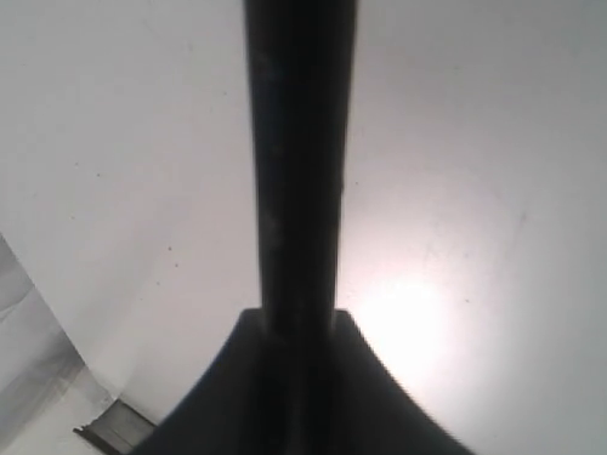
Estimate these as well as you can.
depth to pixel (185, 371) (cm):
45.9
pixel (37, 55)/pixel (239, 43) farther from lens:
pixel (37, 55)
pixel (114, 114) camera depth (cm):
21.6
